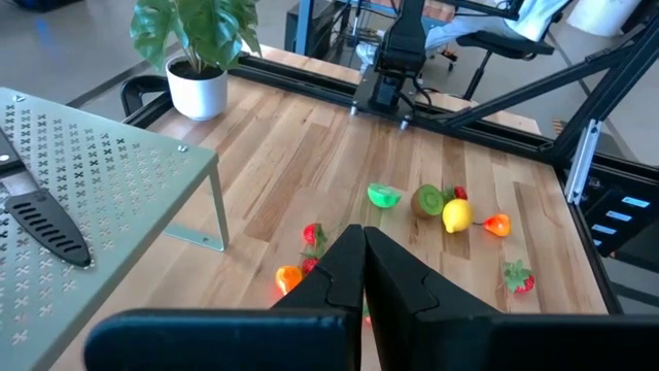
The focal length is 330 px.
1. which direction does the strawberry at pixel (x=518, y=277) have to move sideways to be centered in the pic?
left
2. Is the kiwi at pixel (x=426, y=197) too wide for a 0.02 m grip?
yes
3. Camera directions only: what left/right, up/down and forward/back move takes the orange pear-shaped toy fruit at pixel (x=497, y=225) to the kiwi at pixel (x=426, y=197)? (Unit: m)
0.106 m to the left / 0.041 m up / 0.003 m back
